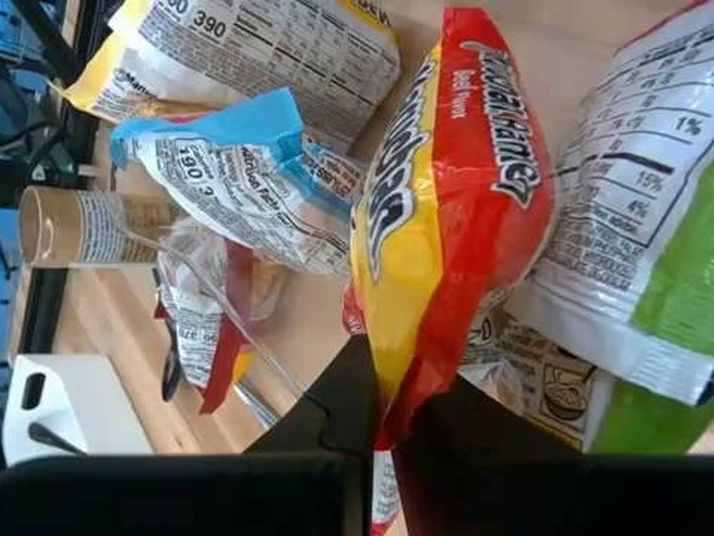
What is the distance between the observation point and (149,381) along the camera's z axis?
454 mm

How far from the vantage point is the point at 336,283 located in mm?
288

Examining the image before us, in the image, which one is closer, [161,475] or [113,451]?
[161,475]

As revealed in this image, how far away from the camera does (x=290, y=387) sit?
314 mm

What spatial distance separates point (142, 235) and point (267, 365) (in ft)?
0.480

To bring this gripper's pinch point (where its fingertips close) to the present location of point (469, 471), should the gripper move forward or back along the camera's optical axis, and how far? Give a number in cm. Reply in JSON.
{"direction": "back", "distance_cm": 5.4}

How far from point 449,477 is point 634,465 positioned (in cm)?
3.0

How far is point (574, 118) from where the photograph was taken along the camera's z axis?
0.649 feet

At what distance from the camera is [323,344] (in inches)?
11.61

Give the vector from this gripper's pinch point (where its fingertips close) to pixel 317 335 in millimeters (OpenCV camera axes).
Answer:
(-31, 22, 188)

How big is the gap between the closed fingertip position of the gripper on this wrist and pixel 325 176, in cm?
7.7

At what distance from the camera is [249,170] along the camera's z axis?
0.159m

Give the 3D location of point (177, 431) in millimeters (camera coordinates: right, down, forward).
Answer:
(-158, 143, 415)

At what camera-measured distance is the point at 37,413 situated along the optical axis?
520 millimetres

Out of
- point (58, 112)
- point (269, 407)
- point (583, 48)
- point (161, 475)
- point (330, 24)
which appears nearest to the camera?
point (161, 475)

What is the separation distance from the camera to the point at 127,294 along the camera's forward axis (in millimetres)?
490

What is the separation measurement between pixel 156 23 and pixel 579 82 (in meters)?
0.171

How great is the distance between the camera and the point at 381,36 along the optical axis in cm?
24.0

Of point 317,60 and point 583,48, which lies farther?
point 317,60

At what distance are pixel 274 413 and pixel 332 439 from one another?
0.281 meters

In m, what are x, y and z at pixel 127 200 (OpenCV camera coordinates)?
(-0.183, -0.054, 0.375)

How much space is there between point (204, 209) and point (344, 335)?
0.421ft

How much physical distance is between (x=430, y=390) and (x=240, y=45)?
178mm

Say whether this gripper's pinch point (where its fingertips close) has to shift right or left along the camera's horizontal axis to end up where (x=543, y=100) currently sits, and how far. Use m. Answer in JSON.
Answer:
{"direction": "right", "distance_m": 0.074}

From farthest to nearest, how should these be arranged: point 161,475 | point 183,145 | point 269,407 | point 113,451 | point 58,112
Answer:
1. point 58,112
2. point 113,451
3. point 269,407
4. point 183,145
5. point 161,475

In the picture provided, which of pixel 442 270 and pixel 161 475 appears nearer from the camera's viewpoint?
pixel 161 475

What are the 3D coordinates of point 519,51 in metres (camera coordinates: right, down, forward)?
(0.072, -0.096, 0.216)
